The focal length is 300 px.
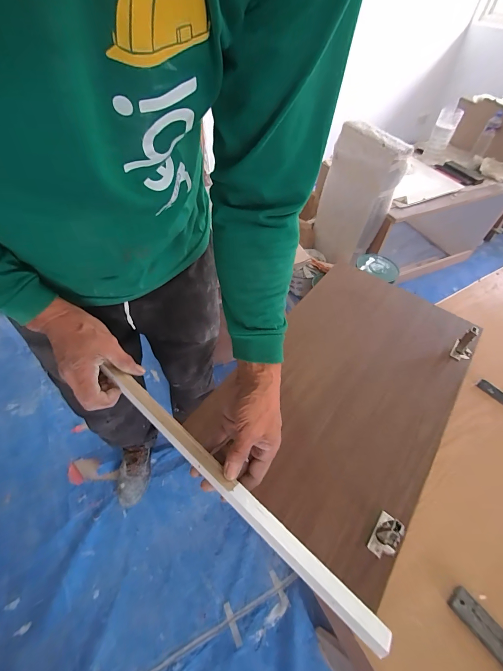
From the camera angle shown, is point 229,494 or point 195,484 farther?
point 195,484

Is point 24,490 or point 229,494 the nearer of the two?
point 229,494

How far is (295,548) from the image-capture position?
33.0 centimetres

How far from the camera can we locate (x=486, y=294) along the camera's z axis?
0.842 m

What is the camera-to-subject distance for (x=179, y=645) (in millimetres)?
843

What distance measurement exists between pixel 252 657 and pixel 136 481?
603mm

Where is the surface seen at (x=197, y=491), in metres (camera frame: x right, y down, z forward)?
(-0.196, 0.566, 1.078)

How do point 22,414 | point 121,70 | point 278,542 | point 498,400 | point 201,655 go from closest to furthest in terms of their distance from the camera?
1. point 121,70
2. point 278,542
3. point 498,400
4. point 201,655
5. point 22,414

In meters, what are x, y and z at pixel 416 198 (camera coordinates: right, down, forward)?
(0.771, -0.637, 1.380)

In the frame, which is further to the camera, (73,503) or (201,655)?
(73,503)

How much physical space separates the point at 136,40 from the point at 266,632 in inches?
49.31

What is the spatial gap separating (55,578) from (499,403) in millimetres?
1320

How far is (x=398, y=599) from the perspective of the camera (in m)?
0.432

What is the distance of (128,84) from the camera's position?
0.626ft

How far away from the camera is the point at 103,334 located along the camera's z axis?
0.440m

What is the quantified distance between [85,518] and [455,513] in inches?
43.10

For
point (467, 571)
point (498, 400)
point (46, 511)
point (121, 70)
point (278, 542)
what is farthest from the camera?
point (46, 511)

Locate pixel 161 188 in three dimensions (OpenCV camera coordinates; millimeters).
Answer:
(-94, -152, 306)

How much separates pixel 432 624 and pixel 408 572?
0.201ft

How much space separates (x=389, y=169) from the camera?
3.792 feet

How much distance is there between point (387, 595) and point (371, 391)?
326mm

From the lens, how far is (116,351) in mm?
447

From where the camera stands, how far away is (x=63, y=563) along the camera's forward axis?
937 millimetres
